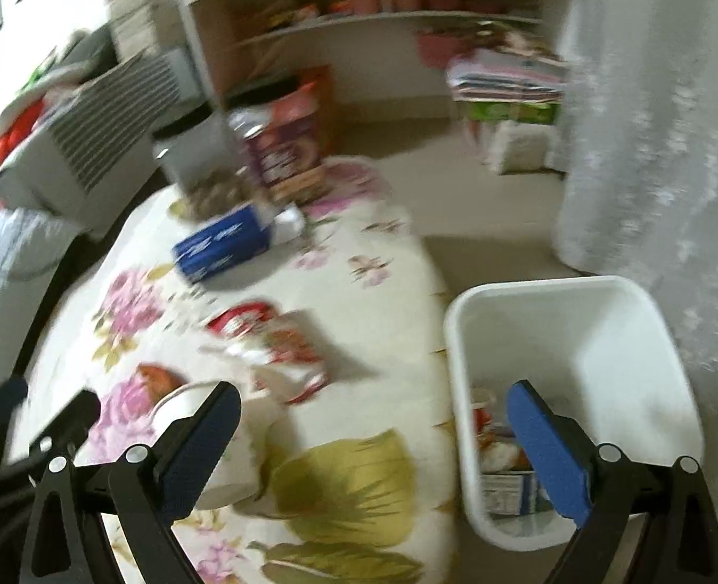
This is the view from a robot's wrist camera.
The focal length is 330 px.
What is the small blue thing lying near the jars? A blue box
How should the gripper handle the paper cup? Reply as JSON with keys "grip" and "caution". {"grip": "close gently around the cup's sides", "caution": "avoid squeezing hard, as it may crush"}
Is the camera more than 40 cm away from point column 563, row 67? Write 1 for yes and 0 for no. 1
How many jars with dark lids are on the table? Two
For this photo, is the wrapper at column 280, row 351 or the white bin at column 615, row 319 closer to the camera? The wrapper, I think.
Determine whether point column 408, row 136 is positioned farther from the camera than point column 527, row 372. Write 1 for yes and 0 for no. 1
